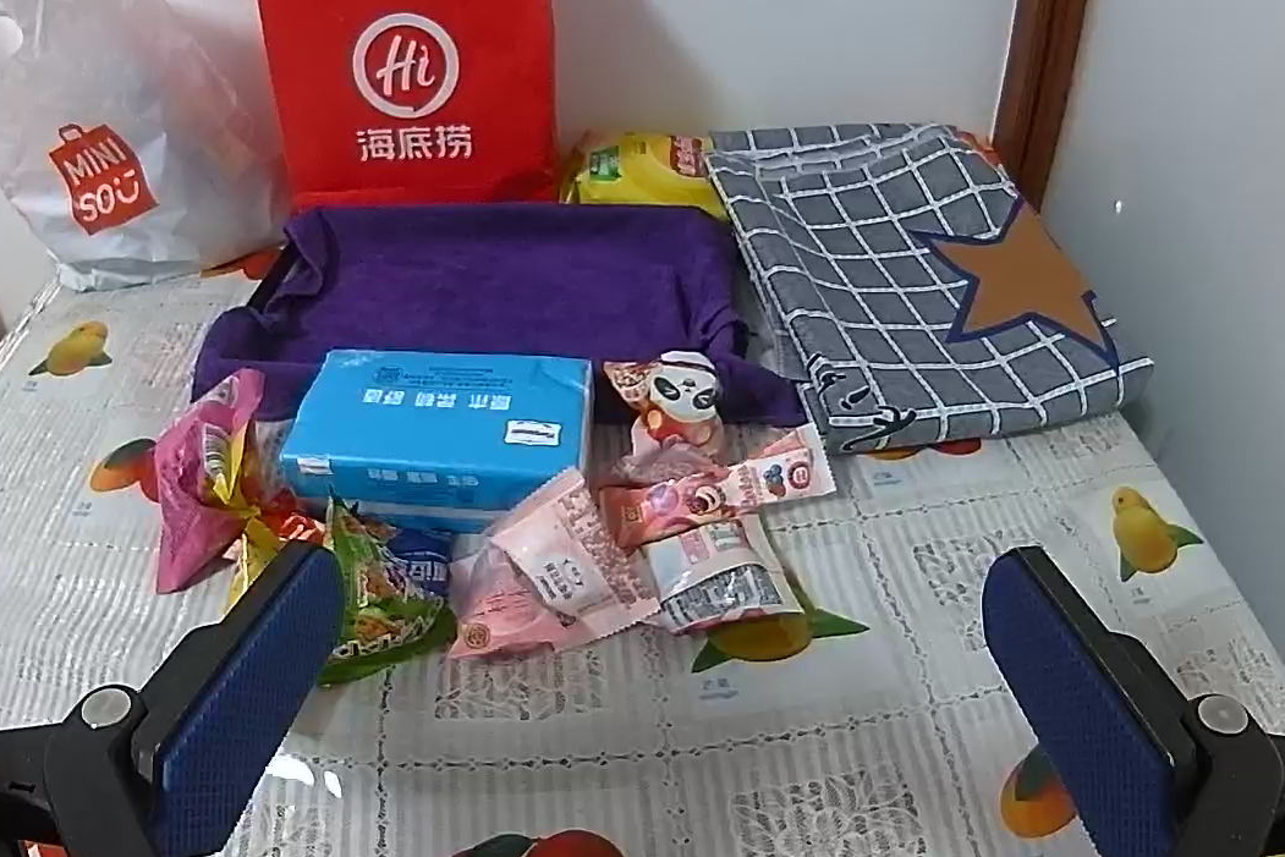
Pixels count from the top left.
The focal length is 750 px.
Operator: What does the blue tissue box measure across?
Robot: 93 millimetres
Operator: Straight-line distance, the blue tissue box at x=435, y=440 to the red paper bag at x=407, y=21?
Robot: 327 millimetres
